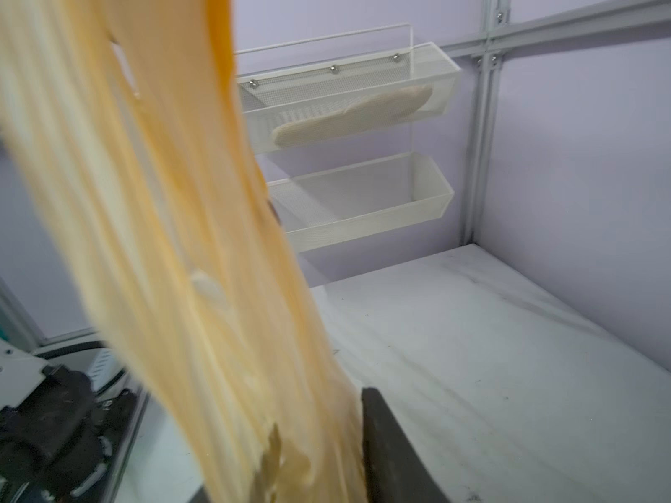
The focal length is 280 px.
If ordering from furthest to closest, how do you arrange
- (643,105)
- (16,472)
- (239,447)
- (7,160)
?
(7,160), (643,105), (16,472), (239,447)

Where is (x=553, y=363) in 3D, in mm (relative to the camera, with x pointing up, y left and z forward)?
(-146, -303, 422)

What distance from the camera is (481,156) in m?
0.635

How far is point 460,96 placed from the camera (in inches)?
22.98

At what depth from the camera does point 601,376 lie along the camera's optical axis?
40.0cm

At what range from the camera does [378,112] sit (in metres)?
0.421

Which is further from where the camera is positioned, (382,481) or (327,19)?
(327,19)

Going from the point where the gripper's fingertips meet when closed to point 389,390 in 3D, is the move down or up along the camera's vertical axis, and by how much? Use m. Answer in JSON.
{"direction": "down", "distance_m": 0.136}

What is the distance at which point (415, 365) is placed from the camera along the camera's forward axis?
44.0 cm

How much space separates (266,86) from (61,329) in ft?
2.118

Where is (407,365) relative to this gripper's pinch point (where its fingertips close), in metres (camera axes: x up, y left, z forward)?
(-0.113, -0.114, 0.346)

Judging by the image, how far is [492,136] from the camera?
0.609 meters

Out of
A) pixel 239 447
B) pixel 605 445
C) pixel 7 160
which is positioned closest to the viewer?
pixel 239 447

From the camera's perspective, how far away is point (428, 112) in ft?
1.462

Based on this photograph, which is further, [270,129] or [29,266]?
[29,266]

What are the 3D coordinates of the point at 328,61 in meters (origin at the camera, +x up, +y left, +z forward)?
(0.308, 0.013, 0.479)

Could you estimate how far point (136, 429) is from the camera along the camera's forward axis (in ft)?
1.301

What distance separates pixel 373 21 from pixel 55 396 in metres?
0.666

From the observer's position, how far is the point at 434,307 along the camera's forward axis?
54.1 cm

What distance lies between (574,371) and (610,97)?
350 mm

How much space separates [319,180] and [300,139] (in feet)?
0.480

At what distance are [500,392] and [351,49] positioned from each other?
0.546 m

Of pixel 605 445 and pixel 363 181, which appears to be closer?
pixel 605 445

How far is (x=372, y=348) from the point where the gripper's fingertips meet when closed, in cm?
39.9

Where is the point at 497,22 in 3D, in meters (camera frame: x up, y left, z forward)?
(0.386, -0.288, 0.516)

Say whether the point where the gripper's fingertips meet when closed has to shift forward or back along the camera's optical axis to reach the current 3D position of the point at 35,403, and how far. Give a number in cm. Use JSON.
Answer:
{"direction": "forward", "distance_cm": 18.4}

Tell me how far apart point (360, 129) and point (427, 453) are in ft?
1.359
